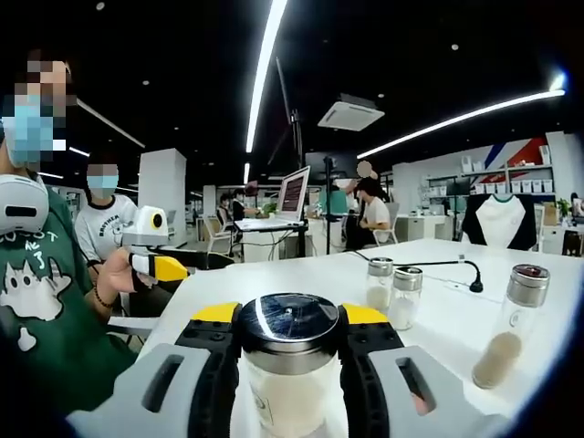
(1) How far does pixel (x=162, y=199) sit from the seasoning bottle seen at (x=289, y=365)?
Solution: 4.266 metres.
(2) Pixel (x=165, y=317) is how far from pixel (x=144, y=166)?
Solution: 4.229 metres.
(3) What's the depth of pixel (x=442, y=275) in this frame?
Solution: 0.373 metres.
(4) What's the depth of pixel (x=277, y=275) in this frame?
Solution: 0.506 metres.
(5) Give an estimate of the distance between pixel (x=385, y=247) and pixel (x=259, y=70).
Solution: 2.103 metres.
(6) How far back from the lens is pixel (x=259, y=70)?
Solution: 1.647 metres.
(7) Looking at this photo, what's the depth of the seasoning bottle seen at (x=289, y=365)?
Solution: 0.067 metres.
(8) In this picture, how far from the camera is pixel (x=144, y=166)?
Solution: 3.107 metres.
